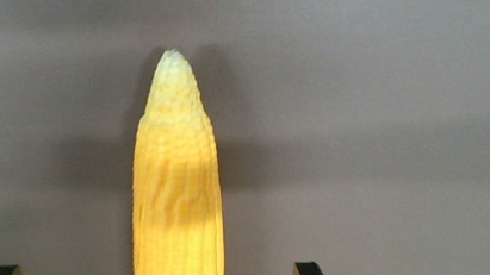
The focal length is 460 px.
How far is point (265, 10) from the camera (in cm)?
23.0
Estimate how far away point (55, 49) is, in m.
0.244
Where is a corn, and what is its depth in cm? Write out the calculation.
Pixel: (178, 195)
Edge pixels: (132, 218), (220, 216)
Apparent size = √((220 - 132)² + (218 - 216)²) = 88 px
Real size ≈ 4.5 cm
Depth = focal length × real size / apparent size = 460 × 4.5 / 88 = 23.5 cm
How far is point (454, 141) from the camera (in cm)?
24.3
